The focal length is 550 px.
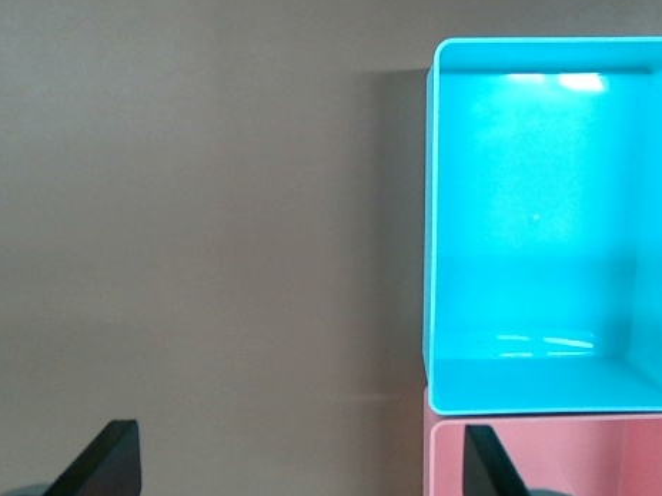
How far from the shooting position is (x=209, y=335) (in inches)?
22.93

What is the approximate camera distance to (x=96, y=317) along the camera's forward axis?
0.581 m

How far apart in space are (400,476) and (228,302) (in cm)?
26.9

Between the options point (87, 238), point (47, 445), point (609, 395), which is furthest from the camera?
point (47, 445)

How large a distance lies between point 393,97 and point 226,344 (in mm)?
305

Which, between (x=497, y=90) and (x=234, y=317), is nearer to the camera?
(x=497, y=90)

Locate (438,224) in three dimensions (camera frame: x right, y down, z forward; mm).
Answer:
(109, -24, 558)

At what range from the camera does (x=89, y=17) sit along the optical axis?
526mm

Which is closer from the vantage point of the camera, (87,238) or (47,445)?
(87,238)

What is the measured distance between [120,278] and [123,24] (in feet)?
0.822

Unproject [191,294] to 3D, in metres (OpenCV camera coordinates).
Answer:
(-0.143, 0.048, 0.574)

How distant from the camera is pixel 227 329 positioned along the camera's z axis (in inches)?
22.86

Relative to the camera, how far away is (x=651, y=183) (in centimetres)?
53.5

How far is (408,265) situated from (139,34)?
0.348m

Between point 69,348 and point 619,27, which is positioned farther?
point 69,348

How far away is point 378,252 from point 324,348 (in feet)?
0.382

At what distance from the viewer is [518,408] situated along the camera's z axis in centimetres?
49.1

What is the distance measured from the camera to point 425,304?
553 mm

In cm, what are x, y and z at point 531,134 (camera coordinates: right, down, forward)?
(19.9, -11.3, 54.0)

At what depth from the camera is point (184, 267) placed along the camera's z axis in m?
0.569

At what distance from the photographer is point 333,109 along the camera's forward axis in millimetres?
537

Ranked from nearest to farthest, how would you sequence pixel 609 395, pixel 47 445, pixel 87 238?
pixel 609 395
pixel 87 238
pixel 47 445

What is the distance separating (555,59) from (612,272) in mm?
229
